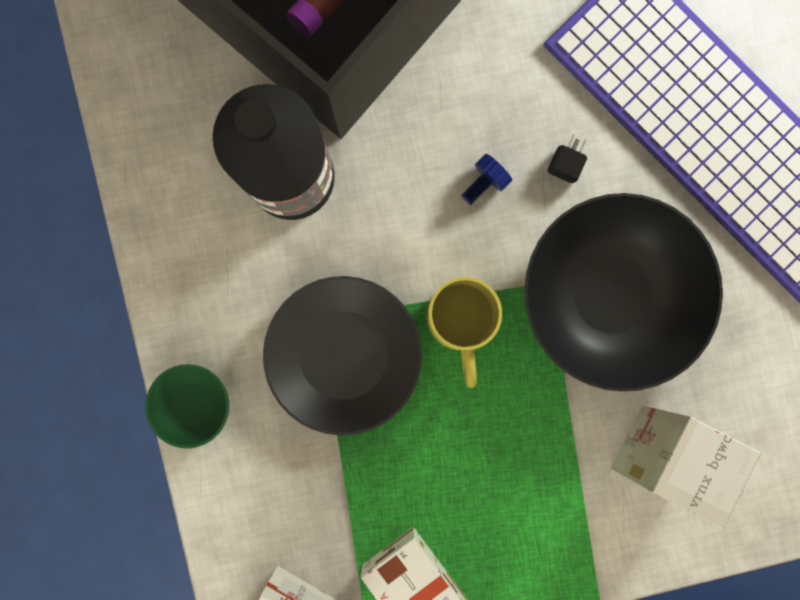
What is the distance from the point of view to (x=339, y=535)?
1.217 m

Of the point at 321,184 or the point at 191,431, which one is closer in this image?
the point at 321,184

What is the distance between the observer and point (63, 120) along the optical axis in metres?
2.108

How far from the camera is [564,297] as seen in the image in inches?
47.96

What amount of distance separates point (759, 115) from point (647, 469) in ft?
1.286

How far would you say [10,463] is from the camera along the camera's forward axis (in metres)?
2.085

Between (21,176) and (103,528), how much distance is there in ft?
2.046

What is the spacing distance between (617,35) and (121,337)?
1.164 m

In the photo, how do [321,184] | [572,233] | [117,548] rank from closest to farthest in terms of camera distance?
[321,184] < [572,233] < [117,548]

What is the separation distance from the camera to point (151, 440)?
208.6cm

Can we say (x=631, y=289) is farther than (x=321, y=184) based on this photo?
Yes

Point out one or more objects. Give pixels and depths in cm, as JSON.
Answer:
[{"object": "bowl", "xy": [623, 292], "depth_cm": 122.1}, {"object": "bolt", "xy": [487, 178], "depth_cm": 120.7}]

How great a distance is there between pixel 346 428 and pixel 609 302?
0.958 feet

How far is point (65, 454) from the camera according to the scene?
2.085 metres

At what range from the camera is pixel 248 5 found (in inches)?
48.66

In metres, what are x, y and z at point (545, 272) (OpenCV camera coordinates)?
(0.144, -0.027, 1.200)

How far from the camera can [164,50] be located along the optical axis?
123.7 centimetres

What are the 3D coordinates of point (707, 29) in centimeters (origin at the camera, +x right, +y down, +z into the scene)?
(31.0, -27.2, 122.3)
